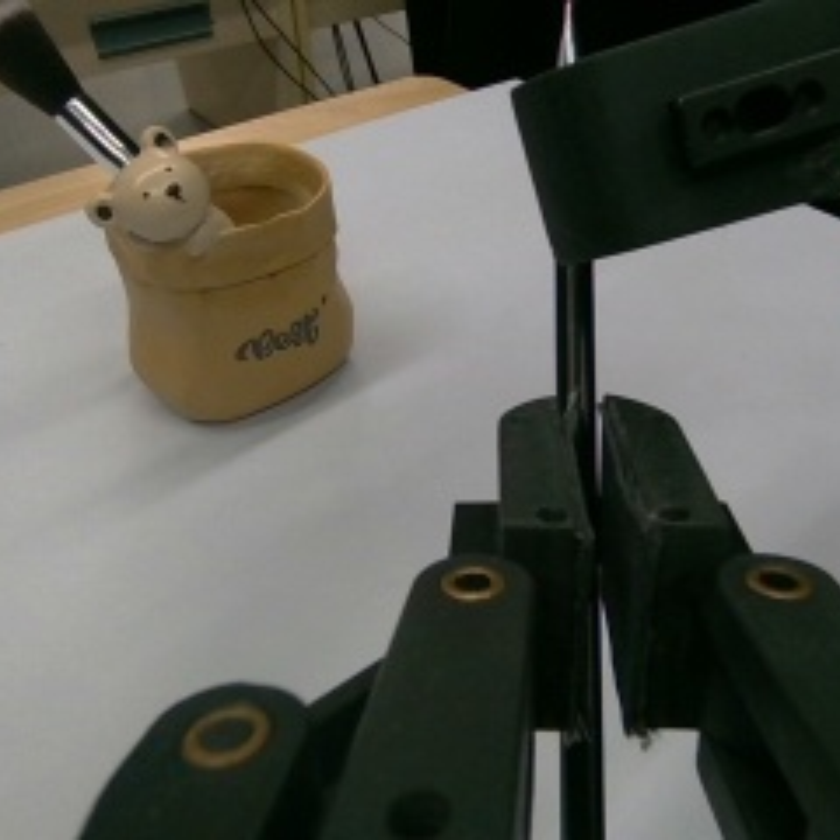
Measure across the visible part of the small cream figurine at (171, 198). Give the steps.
Real size ≈ 2.7 cm
Opposite edges: (140, 239), (195, 167)
Size in the image = √((195 − 140)² + (239 − 167)²) = 91 px
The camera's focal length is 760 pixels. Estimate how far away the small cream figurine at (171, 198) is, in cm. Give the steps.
Depth = focal length × real size / size in the image = 760 × 2.7 / 91 = 22.5 cm
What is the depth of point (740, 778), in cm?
7.0
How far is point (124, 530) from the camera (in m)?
0.251
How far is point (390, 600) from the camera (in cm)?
23.5
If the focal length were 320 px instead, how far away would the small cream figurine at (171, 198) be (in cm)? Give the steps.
Depth = focal length × real size / size in the image = 320 × 2.7 / 91 = 9.5 cm
